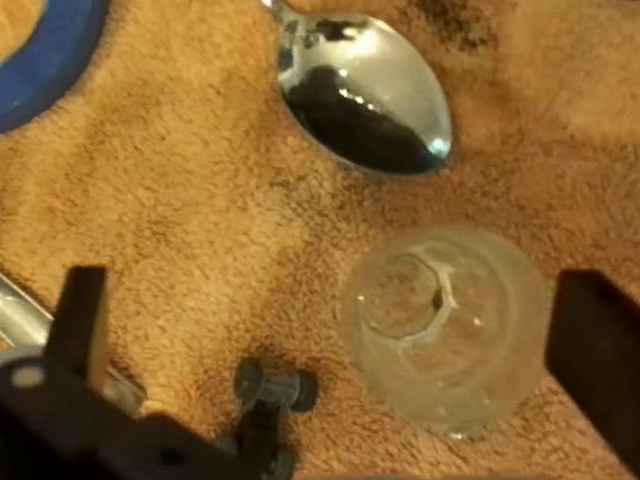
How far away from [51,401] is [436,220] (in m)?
0.20

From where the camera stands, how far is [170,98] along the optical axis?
0.900ft

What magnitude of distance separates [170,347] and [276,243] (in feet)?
0.16

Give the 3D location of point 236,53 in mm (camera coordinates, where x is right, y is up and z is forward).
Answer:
(-28, 63, 276)

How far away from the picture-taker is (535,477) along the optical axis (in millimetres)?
289

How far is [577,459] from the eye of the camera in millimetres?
290

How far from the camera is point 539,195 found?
291 mm

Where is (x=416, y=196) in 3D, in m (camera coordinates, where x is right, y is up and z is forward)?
(0.031, 0.015, 0.284)

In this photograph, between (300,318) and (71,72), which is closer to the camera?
(71,72)

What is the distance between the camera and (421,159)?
268mm

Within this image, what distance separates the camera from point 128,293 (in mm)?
272

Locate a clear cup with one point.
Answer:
(447, 338)

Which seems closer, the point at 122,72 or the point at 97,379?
the point at 97,379

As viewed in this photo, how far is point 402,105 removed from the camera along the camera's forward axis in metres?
0.27

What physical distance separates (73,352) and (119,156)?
0.521ft

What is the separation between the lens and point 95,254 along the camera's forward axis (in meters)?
0.27

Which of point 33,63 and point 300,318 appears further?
point 300,318

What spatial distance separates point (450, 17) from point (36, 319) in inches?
6.74
